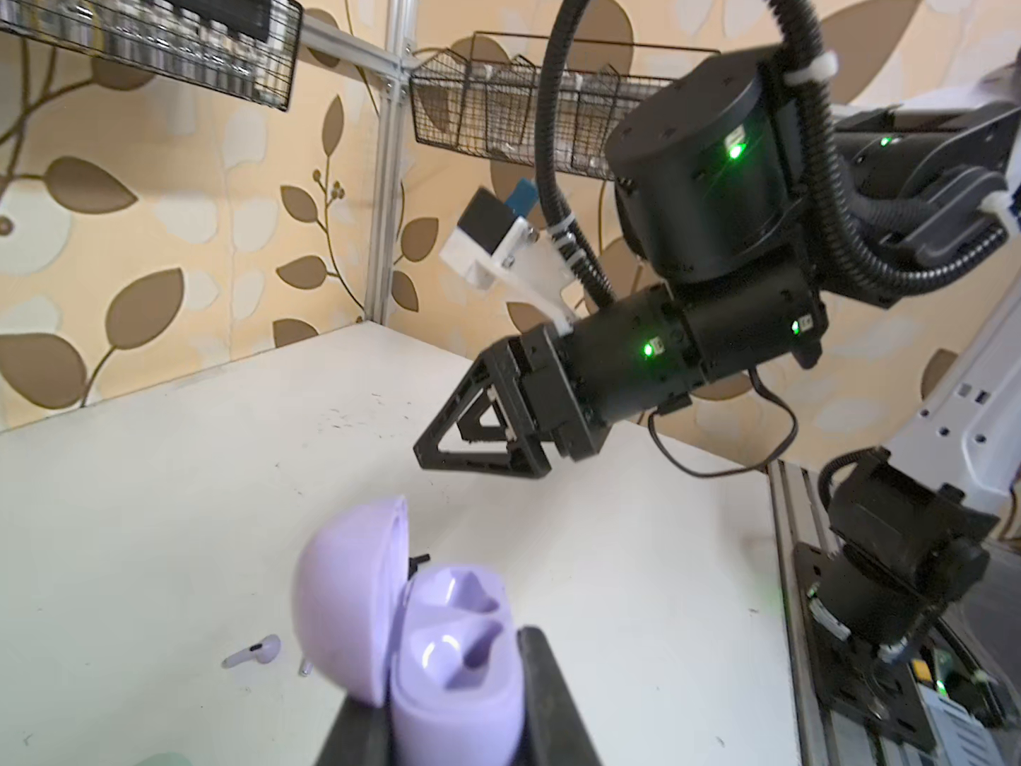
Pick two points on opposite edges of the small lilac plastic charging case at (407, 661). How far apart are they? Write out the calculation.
Real size ≈ 2.8 cm
Edge pixels: (352, 696), (506, 601)
Size in pixels = √((506 − 352)² + (696 − 601)²) = 181 px
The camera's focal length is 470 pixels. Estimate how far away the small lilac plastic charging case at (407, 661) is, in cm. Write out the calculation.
Distance = focal length × real size / size in pixels = 470 × 2.8 / 181 = 7.3 cm
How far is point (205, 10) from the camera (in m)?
0.386
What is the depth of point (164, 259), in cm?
58.4
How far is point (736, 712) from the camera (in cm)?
33.6
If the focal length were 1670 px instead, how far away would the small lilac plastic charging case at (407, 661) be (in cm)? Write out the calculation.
Distance = focal length × real size / size in pixels = 1670 × 2.8 / 181 = 25.8 cm
